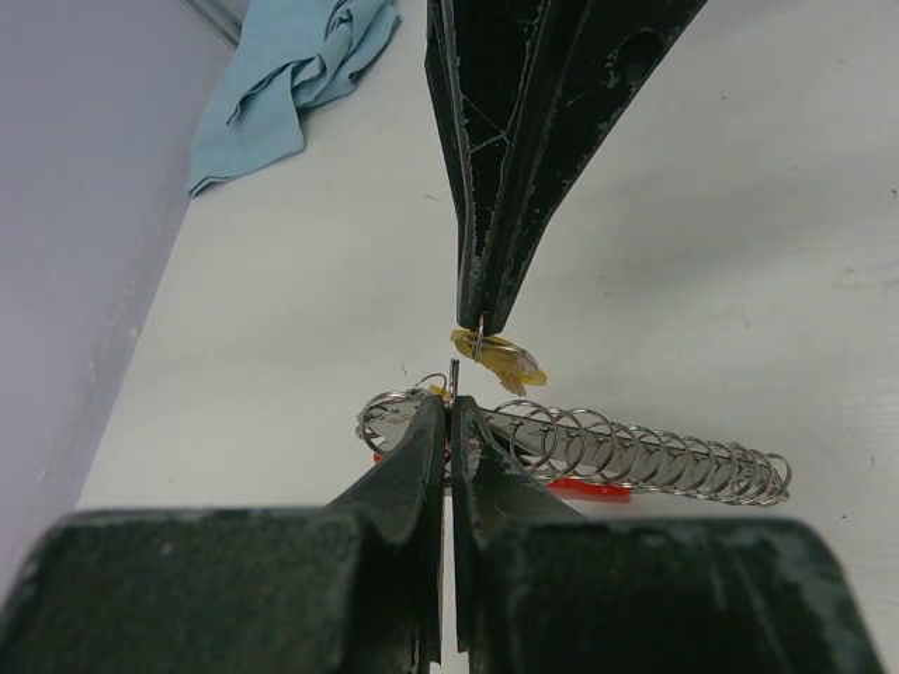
lens-to-yellow tag at (516, 368) distance ... 16.0 cm
sideways move to the yellow tag at (516, 368) ... right 1.9 cm
